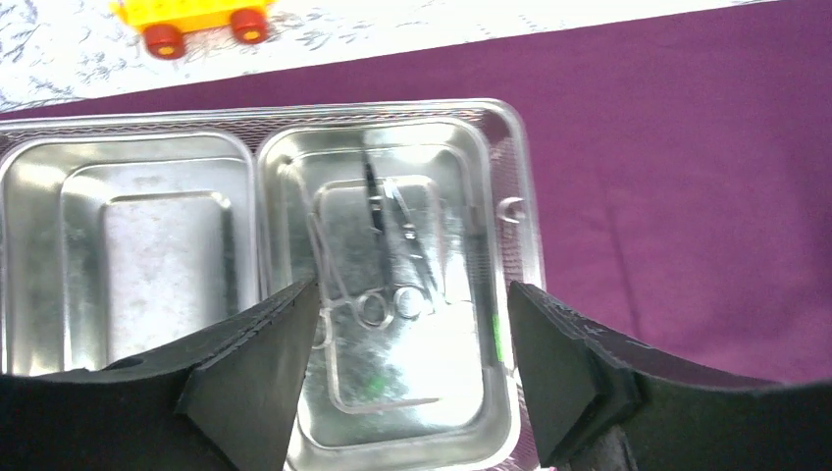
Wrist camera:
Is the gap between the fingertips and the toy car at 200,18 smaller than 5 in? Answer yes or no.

no

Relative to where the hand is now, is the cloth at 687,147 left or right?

right

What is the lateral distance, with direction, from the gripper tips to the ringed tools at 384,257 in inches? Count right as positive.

-0.9

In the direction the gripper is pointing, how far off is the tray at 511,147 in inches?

5.6

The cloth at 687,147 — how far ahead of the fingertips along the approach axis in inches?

8.4

